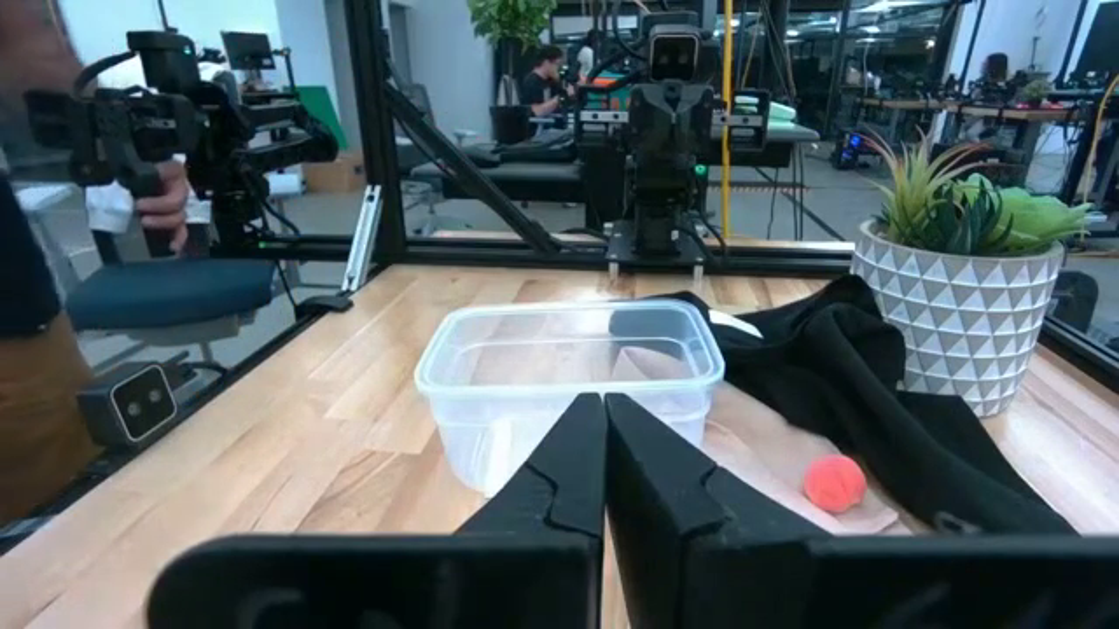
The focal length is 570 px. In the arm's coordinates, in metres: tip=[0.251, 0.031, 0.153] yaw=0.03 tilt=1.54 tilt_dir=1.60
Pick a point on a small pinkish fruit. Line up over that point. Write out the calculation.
Small pinkish fruit: at (833, 484)
Going straight down, the gripper lands: below the picture
Gap right in the picture: about 0.153 m
Gap up in the picture: about 0.176 m
Picture right, in the arm's axes = (cos(yaw), sin(yaw)) = (cos(0.03), sin(0.03)) = (1.000, 0.030)
Picture up, in the arm's axes = (-sin(yaw), cos(yaw)) = (-0.030, 1.000)
Move = gap right * picture right + gap up * picture up = 0.153 * (1.000, 0.030) + 0.176 * (-0.030, 1.000) = (0.148, 0.181) m
New position = tip + move = (0.251, 0.031) + (0.148, 0.181) = (0.399, 0.212) m
Distance to move = sqrt(0.148^2 + 0.181^2) = 0.234 m
Already lined up (within 0.02 m)? 0.234 >= 0.02, so no
